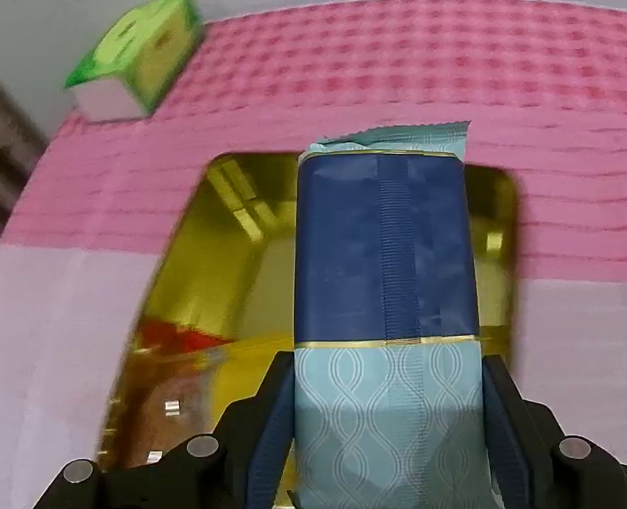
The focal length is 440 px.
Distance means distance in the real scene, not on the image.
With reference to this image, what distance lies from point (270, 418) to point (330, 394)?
20mm

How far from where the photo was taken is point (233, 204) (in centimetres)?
27.1

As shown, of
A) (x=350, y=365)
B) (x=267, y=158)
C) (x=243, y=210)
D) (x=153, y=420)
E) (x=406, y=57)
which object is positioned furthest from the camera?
(x=406, y=57)

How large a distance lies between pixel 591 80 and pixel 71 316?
434 mm

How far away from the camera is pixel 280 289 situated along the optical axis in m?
0.249

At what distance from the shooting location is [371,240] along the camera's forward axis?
0.117 metres

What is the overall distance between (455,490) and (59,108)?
2.700 ft

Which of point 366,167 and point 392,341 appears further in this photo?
point 366,167

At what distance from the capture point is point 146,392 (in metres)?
0.204

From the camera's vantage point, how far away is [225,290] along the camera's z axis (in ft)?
0.846

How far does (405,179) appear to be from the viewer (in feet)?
0.407

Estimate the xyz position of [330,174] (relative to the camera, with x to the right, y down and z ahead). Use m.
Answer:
(0.005, -0.024, 0.127)

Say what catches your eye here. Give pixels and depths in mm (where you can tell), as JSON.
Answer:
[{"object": "shiny gold tin tray", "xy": [497, 223]}, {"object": "green tissue pack", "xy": [141, 56], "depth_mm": 351}]

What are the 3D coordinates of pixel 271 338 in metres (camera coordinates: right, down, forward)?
(-0.020, 0.039, 0.200)

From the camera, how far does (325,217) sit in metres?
0.122

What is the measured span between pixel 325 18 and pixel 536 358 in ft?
1.182

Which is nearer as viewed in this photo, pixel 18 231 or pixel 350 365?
pixel 350 365

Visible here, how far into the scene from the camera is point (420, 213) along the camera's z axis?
0.119m
